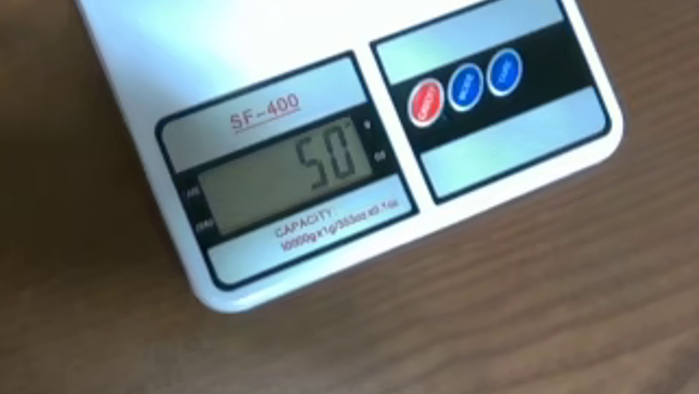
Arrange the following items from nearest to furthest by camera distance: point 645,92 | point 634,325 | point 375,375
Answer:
point 375,375 → point 634,325 → point 645,92

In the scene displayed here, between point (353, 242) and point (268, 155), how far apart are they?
1.46 inches

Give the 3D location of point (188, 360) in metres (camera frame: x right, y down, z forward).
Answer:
(-0.050, 0.051, 0.213)

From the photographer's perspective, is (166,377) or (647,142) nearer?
(166,377)

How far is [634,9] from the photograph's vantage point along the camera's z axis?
281 millimetres

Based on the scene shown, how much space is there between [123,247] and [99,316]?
0.023m

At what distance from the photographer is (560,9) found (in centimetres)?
24.9

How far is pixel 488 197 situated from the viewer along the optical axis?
0.769 ft

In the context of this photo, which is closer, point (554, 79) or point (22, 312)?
point (22, 312)

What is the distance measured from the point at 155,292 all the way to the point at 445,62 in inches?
4.62

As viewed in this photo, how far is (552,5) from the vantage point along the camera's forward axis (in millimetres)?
249

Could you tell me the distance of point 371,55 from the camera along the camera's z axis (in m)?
0.229

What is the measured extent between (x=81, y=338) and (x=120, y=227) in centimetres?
3.7

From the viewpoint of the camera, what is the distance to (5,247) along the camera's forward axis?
20.7 cm

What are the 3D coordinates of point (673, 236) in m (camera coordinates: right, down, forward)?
(0.108, 0.014, 0.263)

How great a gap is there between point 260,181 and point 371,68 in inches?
2.00

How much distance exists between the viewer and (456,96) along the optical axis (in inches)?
9.25

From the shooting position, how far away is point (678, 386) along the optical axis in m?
0.250

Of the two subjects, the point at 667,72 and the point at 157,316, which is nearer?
the point at 157,316

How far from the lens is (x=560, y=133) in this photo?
244 millimetres

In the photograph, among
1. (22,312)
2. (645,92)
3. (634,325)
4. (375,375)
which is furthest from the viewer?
(645,92)

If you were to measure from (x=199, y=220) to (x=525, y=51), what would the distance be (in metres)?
0.120

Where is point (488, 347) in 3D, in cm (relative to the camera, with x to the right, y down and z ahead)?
(4.3, 4.8, 23.7)
